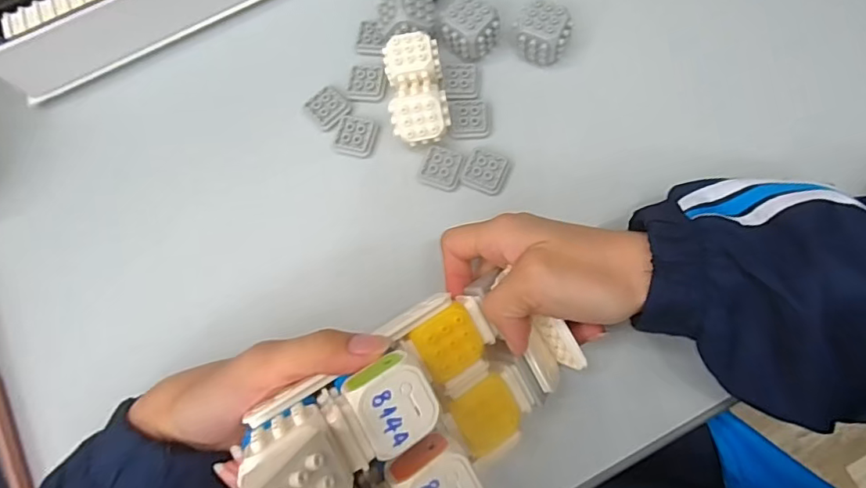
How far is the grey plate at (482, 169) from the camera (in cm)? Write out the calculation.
Endpoints: (465, 163), (507, 179)
Actual span ≈ 3.0 cm
Apparent span = √((507 - 465)² + (179 - 163)²) = 45 px
Focal length ≈ 530 px
Depth = focal length × actual span / apparent span = 530 × 3.0 / 45 = 35.3 cm
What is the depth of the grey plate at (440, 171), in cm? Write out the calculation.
Endpoints: (418, 171), (459, 185)
Actual span ≈ 2.9 cm
Apparent span = √((459 - 418)² + (185 - 171)²) = 43 px
Depth = focal length × actual span / apparent span = 530 × 2.9 / 43 = 35.7 cm
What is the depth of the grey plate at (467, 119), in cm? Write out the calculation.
Endpoints: (450, 118), (491, 118)
Actual span ≈ 2.8 cm
Apparent span = 491 - 450 = 41 px
Depth = focal length × actual span / apparent span = 530 × 2.8 / 41 = 36.2 cm
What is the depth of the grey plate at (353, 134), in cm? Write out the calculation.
Endpoints: (334, 131), (376, 141)
Actual span ≈ 2.9 cm
Apparent span = √((376 - 334)² + (141 - 131)²) = 43 px
Depth = focal length × actual span / apparent span = 530 × 2.9 / 43 = 35.7 cm
